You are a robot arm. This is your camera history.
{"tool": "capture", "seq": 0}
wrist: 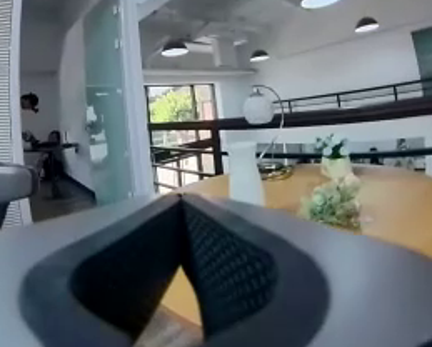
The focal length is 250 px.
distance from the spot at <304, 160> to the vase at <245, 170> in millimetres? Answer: Approx. 863mm
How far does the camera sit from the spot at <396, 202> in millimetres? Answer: Approx. 657mm
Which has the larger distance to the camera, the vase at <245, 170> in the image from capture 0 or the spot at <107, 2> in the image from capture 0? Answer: The spot at <107, 2> in the image from capture 0
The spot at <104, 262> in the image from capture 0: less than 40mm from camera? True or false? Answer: False
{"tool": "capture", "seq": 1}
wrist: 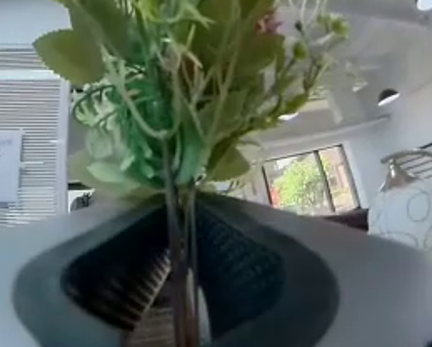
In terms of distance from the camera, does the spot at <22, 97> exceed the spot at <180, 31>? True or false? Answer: True
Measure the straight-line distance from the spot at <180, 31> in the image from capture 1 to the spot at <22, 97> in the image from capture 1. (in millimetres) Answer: Approx. 1828mm
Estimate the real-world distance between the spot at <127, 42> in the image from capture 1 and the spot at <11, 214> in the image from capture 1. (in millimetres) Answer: Approx. 1660mm
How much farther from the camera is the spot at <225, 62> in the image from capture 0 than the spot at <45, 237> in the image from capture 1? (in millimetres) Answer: 4765mm
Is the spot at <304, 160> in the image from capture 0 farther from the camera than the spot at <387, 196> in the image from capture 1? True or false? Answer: True
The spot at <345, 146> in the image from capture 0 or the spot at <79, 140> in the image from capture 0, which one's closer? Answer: The spot at <345, 146> in the image from capture 0
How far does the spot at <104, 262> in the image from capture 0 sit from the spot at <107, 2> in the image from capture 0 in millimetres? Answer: Approx. 2597mm
